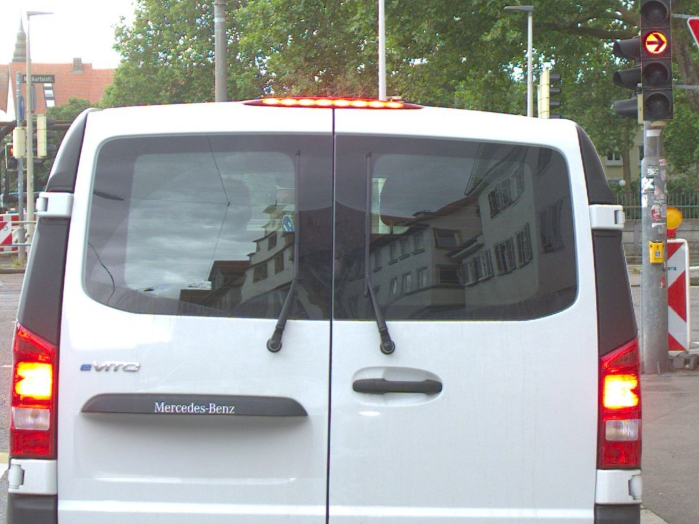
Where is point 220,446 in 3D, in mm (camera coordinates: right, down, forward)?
(-353, 500, 5417)

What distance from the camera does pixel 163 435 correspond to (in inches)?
215

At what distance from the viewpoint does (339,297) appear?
5397mm

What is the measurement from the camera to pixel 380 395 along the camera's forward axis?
5.46 meters

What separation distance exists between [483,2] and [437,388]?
45.1 meters

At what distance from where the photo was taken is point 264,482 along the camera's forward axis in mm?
5456

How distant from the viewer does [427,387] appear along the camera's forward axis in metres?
5.43

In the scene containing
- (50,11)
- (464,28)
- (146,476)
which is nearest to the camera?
(146,476)

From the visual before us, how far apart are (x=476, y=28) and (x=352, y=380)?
4539 centimetres

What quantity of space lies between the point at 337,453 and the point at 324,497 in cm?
12

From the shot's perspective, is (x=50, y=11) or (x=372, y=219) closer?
(x=372, y=219)

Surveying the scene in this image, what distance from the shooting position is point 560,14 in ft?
164

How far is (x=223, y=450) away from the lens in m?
5.44

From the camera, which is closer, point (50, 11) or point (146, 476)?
point (146, 476)

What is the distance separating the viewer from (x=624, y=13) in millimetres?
48718

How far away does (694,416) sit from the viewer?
47.8 feet

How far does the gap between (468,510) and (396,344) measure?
0.50m

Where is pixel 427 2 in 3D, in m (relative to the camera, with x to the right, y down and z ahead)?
(1.76, -5.79, 44.63)

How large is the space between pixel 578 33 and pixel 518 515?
44149 millimetres

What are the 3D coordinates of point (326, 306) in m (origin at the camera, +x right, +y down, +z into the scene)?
(-0.06, 0.12, 5.43)

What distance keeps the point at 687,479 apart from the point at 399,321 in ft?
19.2

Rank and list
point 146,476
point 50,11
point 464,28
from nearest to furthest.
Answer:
1. point 146,476
2. point 50,11
3. point 464,28
